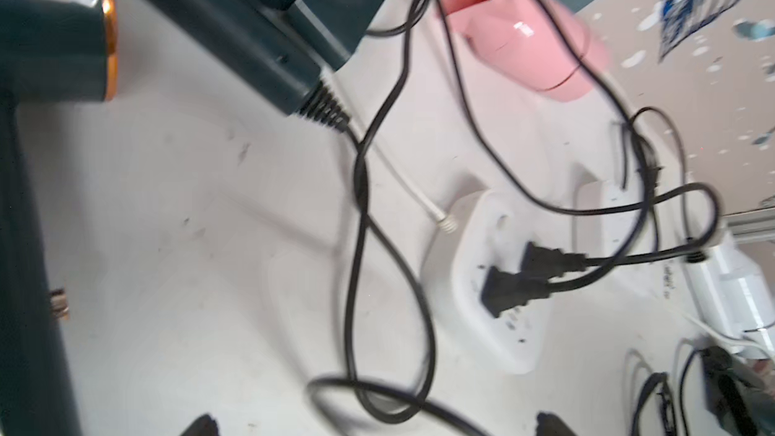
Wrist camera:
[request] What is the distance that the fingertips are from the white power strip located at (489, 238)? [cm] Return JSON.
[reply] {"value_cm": 19.9}
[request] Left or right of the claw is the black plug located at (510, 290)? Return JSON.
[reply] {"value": "right"}
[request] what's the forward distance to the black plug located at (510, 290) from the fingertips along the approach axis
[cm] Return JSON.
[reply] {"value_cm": 13.9}
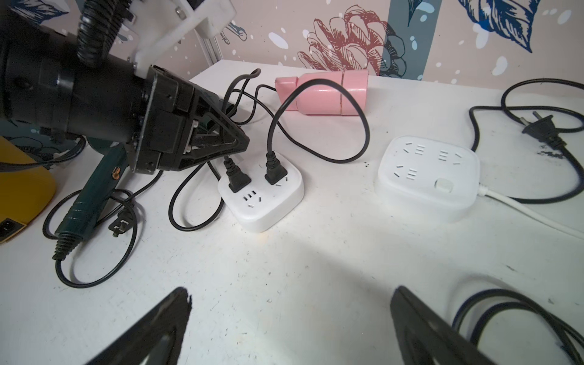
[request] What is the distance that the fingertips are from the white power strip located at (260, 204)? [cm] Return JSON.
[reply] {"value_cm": 15.7}
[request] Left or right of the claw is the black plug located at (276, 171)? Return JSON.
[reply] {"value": "left"}
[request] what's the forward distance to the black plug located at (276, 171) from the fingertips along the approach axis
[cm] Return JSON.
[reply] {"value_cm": 17.1}
